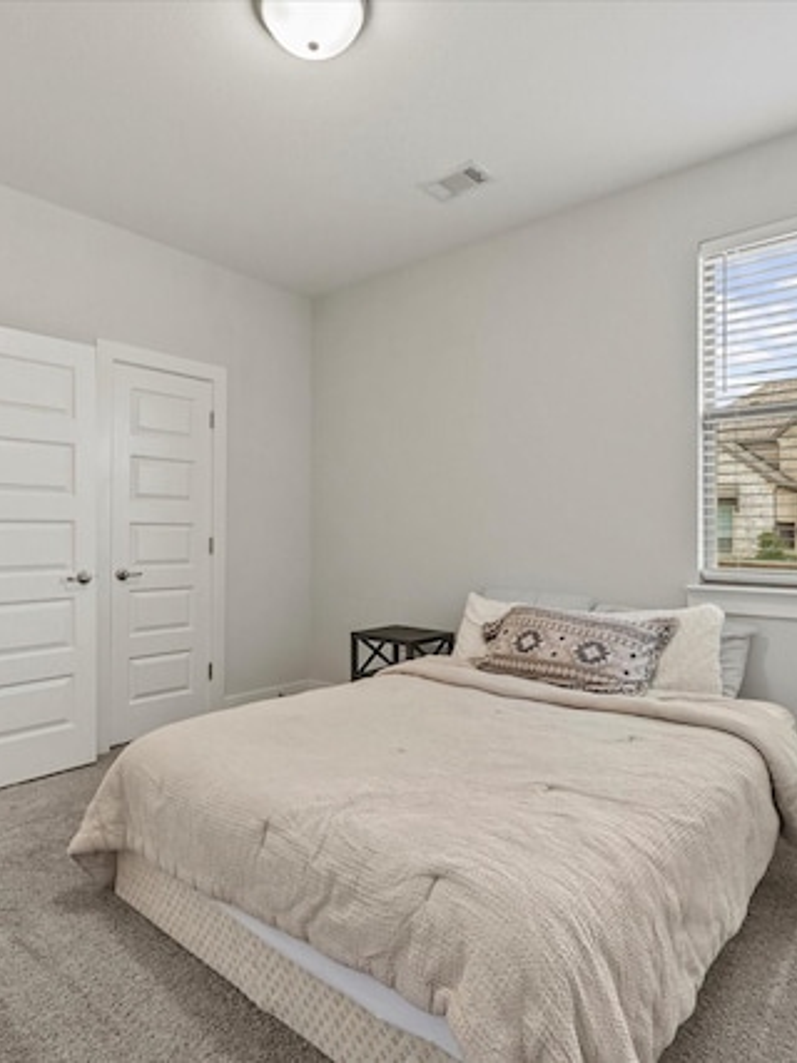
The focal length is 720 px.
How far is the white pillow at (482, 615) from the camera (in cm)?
328.3
